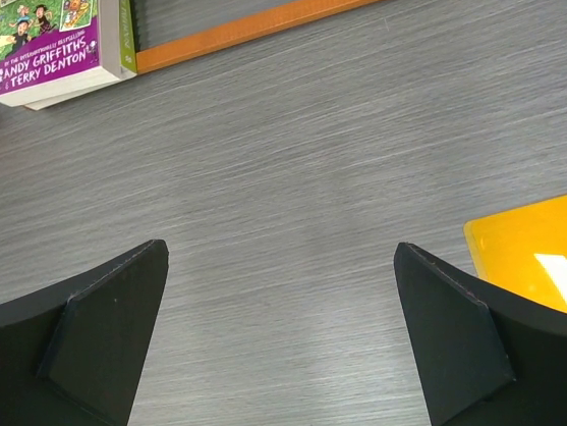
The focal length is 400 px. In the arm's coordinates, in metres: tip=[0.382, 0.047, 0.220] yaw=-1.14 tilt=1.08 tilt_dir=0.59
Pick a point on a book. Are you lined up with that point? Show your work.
Book: pixel (63, 44)
Going straight down, the gripper lands at: (349, 265)
Gap right in the image ≈ -0.244 m
Gap up in the image ≈ 0.196 m
Image right, in the arm's axes = (cos(yaw), sin(yaw)) = (cos(-1.14), sin(-1.14)) = (0.418, -0.909)
Image up, in the arm's axes = (-sin(yaw), cos(yaw)) = (0.909, 0.418)
Move = gap right × image right + gap up × image up = -0.244 × (0.418, -0.909) + 0.196 × (0.909, 0.418) = (0.076, 0.304) m
Target = tip + move = (0.382, 0.047) + (0.076, 0.304) = (0.458, 0.351) m
Distance to move = √(0.076² + 0.304²) = 0.313 m
Lined up (within 0.02 m)? 0.313 ≥ 0.02, so no
